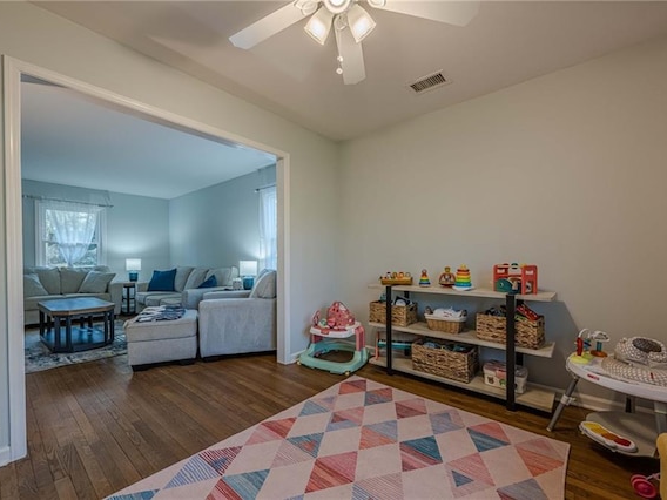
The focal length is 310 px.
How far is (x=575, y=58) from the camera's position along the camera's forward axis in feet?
7.22

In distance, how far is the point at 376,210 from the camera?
3.38 meters

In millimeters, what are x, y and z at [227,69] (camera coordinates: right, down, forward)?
(-784, -1322, 2212)

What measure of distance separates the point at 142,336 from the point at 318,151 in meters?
2.60

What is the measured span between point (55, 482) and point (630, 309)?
135 inches

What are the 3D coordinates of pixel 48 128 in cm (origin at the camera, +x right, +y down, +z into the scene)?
(-325, -138, 334)

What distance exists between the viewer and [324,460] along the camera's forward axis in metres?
1.60

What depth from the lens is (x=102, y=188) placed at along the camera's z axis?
242 inches

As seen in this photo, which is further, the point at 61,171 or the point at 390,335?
the point at 61,171

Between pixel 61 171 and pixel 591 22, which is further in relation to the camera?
pixel 61 171

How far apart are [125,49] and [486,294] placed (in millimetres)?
2992

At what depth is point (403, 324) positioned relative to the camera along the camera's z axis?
276 cm

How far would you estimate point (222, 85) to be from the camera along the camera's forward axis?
2416 mm

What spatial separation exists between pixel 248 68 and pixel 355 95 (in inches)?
35.4

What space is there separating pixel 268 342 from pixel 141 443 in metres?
1.65

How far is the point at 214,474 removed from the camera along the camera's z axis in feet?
4.86

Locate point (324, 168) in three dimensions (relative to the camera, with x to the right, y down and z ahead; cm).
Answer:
(-11, -94, 352)

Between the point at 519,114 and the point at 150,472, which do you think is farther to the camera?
the point at 519,114

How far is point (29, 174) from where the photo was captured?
16.7 feet

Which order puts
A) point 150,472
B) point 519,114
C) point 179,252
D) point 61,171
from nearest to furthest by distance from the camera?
point 150,472
point 519,114
point 61,171
point 179,252

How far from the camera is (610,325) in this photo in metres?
2.18

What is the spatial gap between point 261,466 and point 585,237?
2563mm

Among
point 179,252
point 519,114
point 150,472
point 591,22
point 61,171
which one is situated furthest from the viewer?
point 179,252
